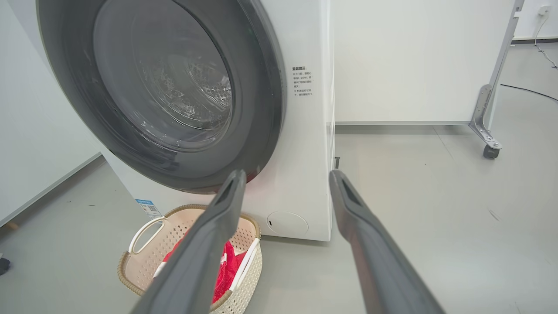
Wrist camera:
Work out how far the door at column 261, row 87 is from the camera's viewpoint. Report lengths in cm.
30.4
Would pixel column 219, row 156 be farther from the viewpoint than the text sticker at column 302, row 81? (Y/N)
Y
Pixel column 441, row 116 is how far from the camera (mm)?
868
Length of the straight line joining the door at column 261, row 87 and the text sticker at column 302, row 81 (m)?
0.064
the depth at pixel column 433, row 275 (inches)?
18.3
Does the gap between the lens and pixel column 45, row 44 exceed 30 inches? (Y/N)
N
